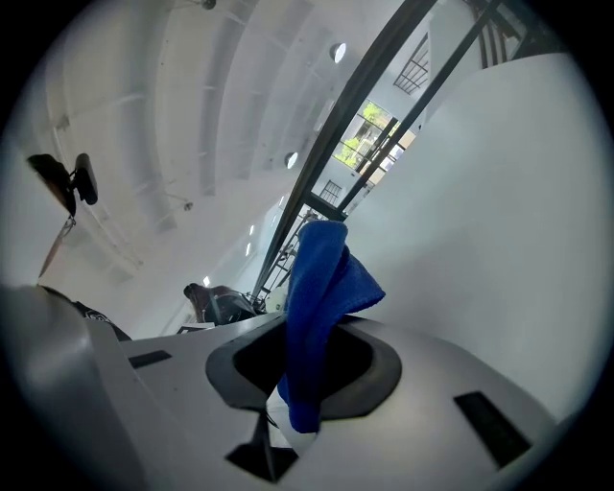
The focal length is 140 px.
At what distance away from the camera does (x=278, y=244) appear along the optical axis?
3.357ft

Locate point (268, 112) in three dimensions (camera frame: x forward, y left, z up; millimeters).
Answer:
(3315, 1128, 3848)

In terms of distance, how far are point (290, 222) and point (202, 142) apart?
3468 millimetres

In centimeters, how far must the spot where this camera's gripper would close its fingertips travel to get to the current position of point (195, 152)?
397.5

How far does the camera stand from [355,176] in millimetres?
7445

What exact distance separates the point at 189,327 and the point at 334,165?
28.041ft

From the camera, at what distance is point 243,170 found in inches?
167.65

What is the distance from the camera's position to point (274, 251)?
1096 millimetres

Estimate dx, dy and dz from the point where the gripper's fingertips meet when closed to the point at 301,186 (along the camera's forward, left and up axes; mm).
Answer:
(564, 17, 329)

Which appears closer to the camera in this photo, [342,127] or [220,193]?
[342,127]

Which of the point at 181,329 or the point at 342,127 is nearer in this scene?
the point at 181,329

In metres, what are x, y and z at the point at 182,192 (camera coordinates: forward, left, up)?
(2.701, 2.922, 1.218)

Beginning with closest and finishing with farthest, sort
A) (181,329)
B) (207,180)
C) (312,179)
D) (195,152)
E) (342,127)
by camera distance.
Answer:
1. (181,329)
2. (342,127)
3. (312,179)
4. (195,152)
5. (207,180)

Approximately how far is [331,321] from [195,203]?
444.7 centimetres

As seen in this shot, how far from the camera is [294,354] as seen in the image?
7.8 cm

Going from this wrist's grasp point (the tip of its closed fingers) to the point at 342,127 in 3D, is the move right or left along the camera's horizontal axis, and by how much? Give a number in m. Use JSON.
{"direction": "right", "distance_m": 0.140}

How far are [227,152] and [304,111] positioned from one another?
10.973 feet

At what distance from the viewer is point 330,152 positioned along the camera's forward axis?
1.775 ft

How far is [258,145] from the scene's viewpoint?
403.2cm

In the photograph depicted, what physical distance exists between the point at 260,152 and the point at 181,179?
2.782 meters

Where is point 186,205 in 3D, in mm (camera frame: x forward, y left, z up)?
(2962, 3004, 956)

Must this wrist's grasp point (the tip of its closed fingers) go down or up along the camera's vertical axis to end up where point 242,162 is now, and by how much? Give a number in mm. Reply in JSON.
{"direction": "up", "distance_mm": 2600}

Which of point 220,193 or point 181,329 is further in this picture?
point 220,193

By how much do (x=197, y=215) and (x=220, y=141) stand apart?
201.6 centimetres

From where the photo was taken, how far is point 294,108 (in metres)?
3.863

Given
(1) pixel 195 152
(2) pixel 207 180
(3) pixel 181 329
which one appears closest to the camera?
(3) pixel 181 329

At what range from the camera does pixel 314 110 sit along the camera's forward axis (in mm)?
4452
